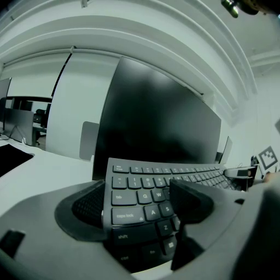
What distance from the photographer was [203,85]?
2.681ft

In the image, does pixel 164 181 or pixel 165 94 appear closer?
pixel 164 181

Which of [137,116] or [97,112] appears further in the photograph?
[97,112]

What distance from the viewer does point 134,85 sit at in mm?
170

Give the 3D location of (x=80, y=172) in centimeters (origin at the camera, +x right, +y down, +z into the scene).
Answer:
(-30.3, 16.3, 35.0)

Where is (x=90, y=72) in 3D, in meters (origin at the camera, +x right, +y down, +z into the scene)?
(-0.481, -0.658, 0.596)

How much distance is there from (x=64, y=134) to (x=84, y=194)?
88.4 cm

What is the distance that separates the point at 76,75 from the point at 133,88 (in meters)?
0.89

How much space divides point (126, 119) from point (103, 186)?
137 millimetres

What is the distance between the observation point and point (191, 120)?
0.800 feet

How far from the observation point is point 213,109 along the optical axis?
842mm

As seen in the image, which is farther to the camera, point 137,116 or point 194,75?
point 194,75

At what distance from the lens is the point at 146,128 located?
192 mm

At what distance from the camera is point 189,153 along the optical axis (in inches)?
10.03

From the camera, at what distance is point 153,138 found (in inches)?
7.90

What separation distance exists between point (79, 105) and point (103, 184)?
837mm

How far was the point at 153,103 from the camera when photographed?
0.19 meters
